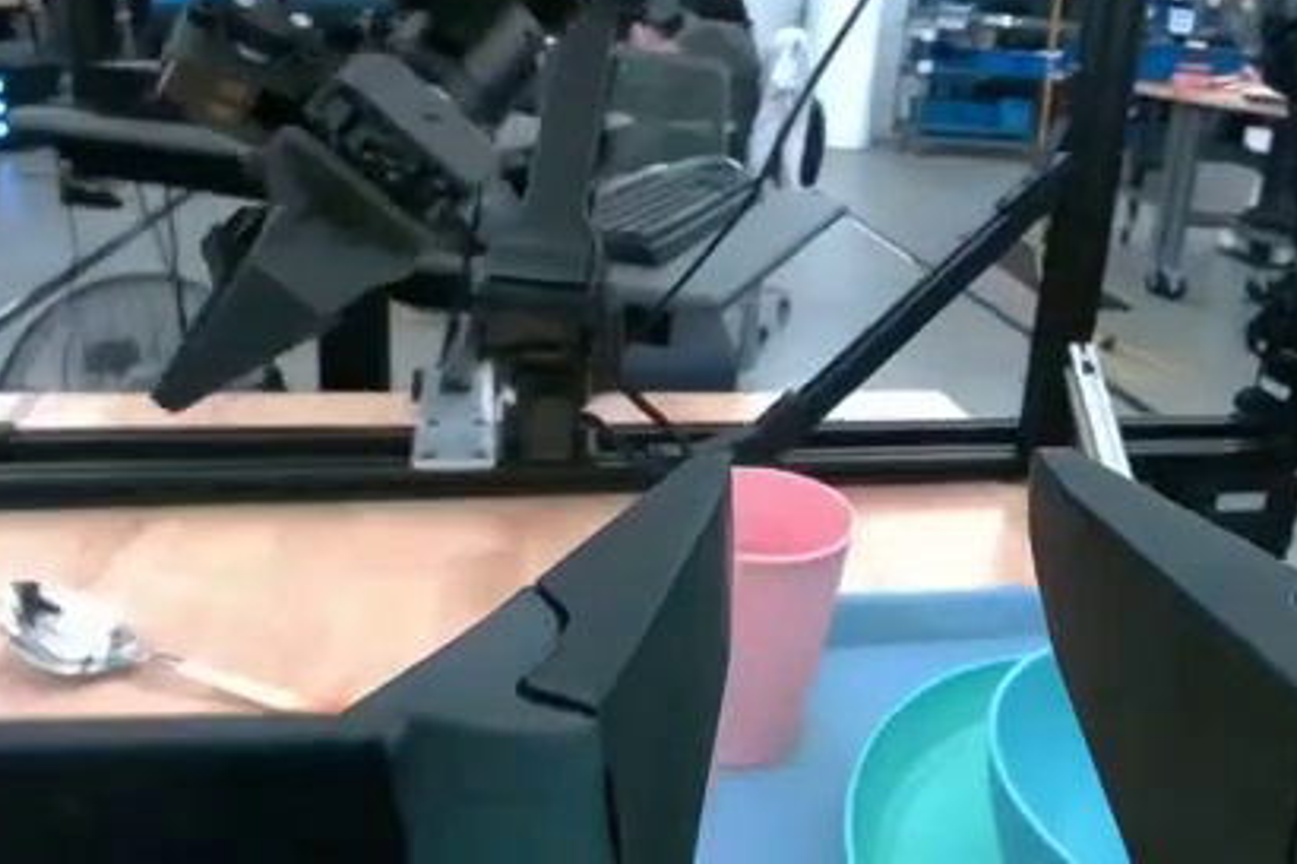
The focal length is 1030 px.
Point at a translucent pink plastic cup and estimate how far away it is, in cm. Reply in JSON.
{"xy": [792, 514], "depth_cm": 46.3}
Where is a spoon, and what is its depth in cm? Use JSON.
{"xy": [68, 637], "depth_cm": 47.1}
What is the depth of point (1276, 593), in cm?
7.2
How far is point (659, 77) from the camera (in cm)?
233.2
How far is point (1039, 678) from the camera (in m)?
0.387
